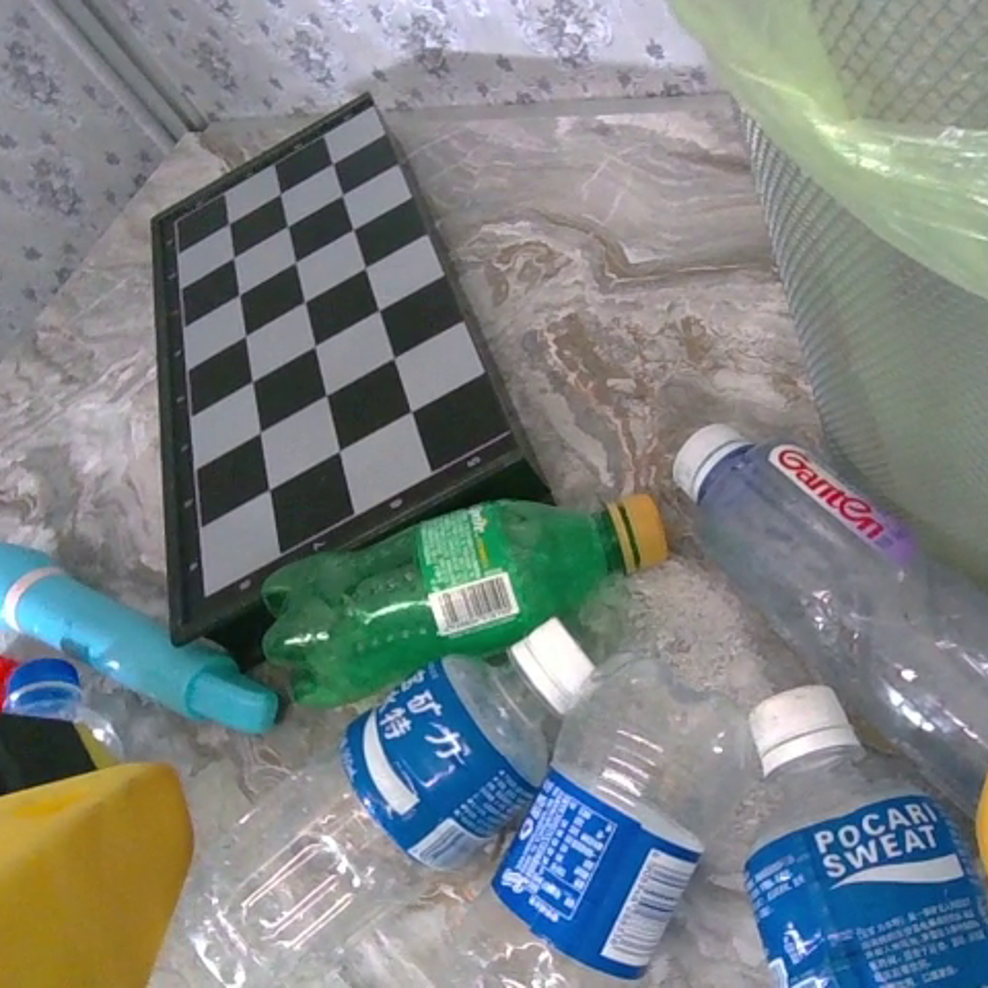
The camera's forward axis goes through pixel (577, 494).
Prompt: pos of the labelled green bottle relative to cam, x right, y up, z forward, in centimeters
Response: (-4.2, -3.2, 30.2)

